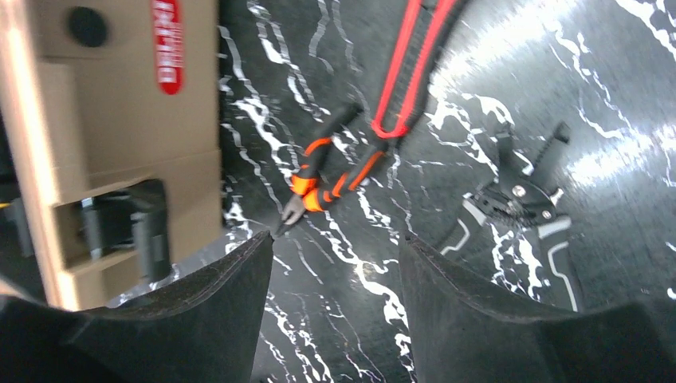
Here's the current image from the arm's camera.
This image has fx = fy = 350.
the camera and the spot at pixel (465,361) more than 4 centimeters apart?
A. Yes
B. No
A
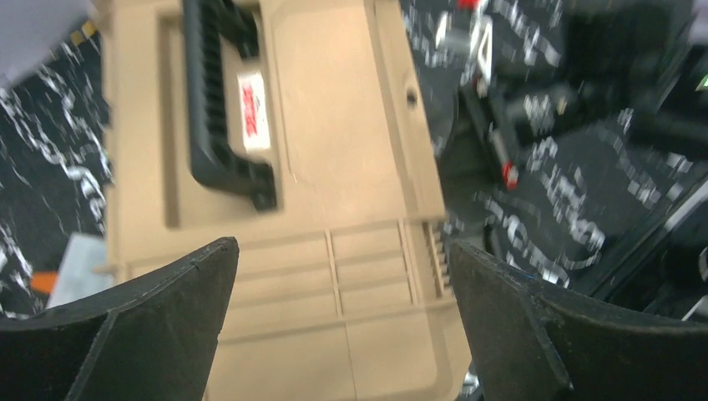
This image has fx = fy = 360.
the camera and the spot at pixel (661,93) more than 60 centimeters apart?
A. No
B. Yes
A
